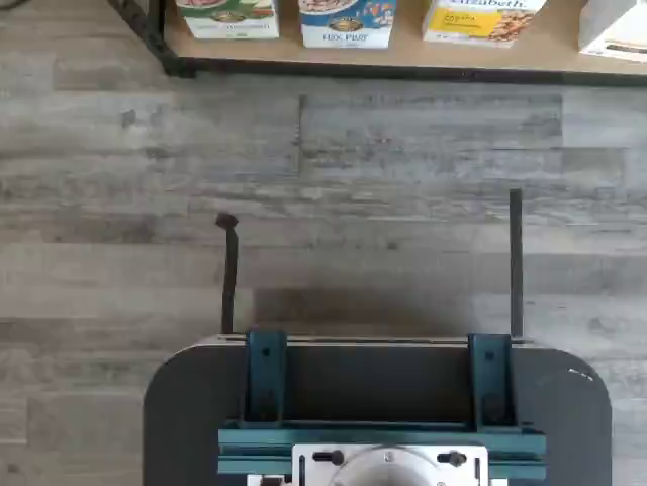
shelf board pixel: <405, 54>
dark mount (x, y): <380, 404>
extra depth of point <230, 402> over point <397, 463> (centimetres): 10
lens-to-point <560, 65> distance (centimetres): 91
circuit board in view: NO
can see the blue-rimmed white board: NO
